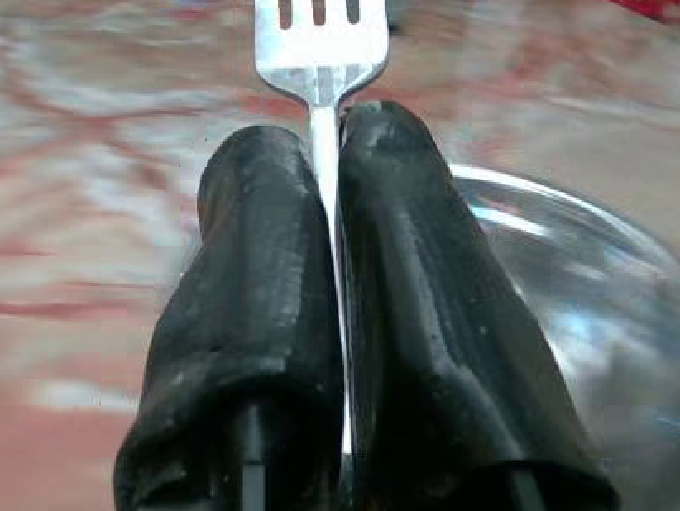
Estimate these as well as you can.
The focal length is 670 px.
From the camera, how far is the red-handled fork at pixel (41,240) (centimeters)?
not in view
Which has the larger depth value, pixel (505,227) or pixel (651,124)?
pixel (651,124)
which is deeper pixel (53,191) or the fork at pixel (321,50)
pixel (53,191)
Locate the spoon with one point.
not in frame
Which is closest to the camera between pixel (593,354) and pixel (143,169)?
pixel (593,354)
